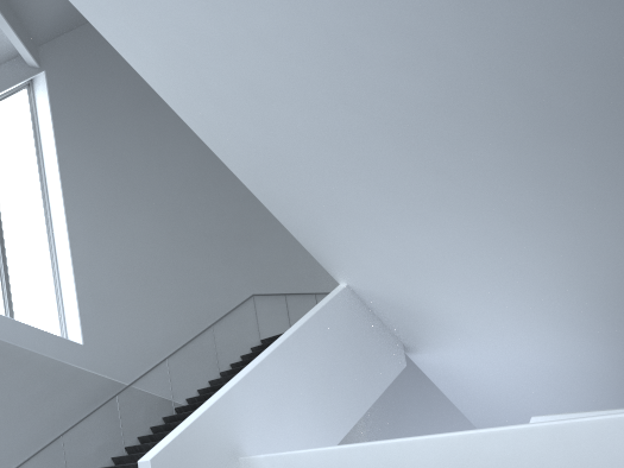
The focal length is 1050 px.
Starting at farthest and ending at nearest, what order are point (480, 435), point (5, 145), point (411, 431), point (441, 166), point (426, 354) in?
point (411, 431)
point (5, 145)
point (426, 354)
point (441, 166)
point (480, 435)

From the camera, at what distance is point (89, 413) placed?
20.7m

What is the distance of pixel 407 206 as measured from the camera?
14.4m

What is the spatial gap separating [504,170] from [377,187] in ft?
8.22

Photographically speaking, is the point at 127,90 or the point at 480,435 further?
the point at 127,90

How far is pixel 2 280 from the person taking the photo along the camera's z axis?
20.6 m

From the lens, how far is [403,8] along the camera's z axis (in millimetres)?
10589

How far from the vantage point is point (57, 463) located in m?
19.9

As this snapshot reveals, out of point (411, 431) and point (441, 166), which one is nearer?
point (441, 166)

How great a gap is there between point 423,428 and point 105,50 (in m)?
11.4

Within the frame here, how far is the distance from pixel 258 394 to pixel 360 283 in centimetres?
333

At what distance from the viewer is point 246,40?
12.8m

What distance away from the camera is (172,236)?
2365 cm

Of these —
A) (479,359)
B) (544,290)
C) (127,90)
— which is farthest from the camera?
(127,90)

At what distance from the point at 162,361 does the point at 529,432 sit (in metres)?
13.5

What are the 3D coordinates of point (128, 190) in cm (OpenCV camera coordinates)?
(-401, -96, 2301)

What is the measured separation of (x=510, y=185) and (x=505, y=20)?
9.64 feet

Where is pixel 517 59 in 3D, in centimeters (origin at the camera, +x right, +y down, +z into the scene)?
(191, -162, 1034)

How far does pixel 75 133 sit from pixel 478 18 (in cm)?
1381

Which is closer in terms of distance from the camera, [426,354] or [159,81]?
[159,81]

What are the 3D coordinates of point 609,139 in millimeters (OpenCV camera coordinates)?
(2851, -895, 10676)

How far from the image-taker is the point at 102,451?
817 inches

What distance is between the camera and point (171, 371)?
22634 millimetres
